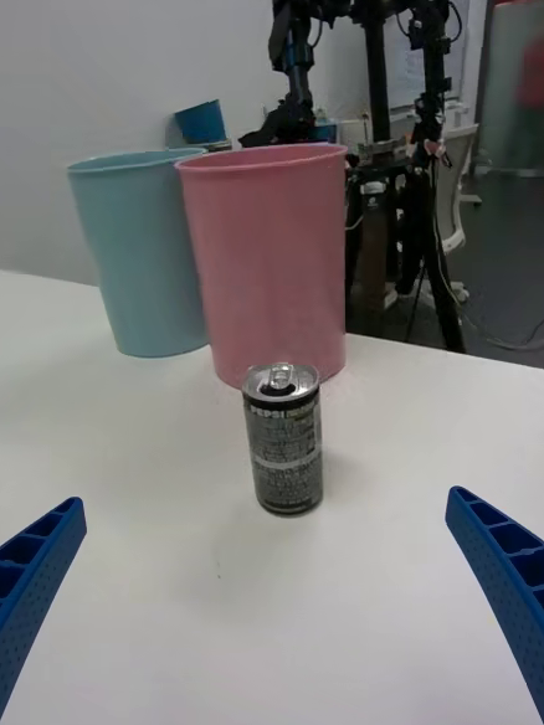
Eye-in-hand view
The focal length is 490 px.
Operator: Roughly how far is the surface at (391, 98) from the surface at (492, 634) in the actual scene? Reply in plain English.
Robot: Taking depth into account, the surface at (391, 98) and the surface at (492, 634) are 3481 mm apart.
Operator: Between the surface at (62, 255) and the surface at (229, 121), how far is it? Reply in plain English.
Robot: The distance of the surface at (229, 121) from the surface at (62, 255) is about 1123 mm.
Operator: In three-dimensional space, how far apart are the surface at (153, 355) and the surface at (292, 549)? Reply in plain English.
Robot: The surface at (292, 549) lies at a distance from the surface at (153, 355) of about 341 mm.
